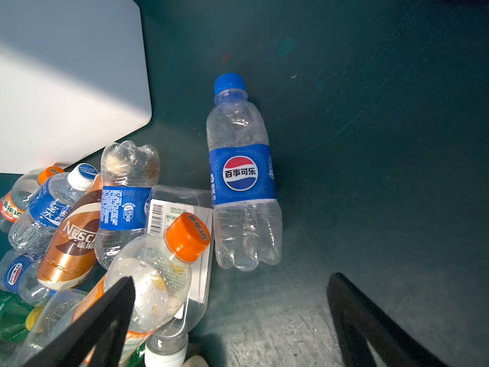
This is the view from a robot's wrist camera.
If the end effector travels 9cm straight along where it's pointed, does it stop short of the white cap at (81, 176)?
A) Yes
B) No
A

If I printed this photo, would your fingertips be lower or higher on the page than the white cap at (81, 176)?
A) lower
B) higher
A

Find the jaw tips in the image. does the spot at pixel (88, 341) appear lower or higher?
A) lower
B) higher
A

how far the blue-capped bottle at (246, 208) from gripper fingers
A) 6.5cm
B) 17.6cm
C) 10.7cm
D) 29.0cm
A

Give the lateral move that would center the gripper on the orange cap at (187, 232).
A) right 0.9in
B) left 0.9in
B

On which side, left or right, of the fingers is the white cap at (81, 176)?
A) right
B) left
B

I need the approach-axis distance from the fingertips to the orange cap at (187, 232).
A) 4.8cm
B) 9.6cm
A

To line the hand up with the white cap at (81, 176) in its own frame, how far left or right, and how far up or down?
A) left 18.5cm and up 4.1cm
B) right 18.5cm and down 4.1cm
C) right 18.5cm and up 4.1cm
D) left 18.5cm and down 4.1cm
D

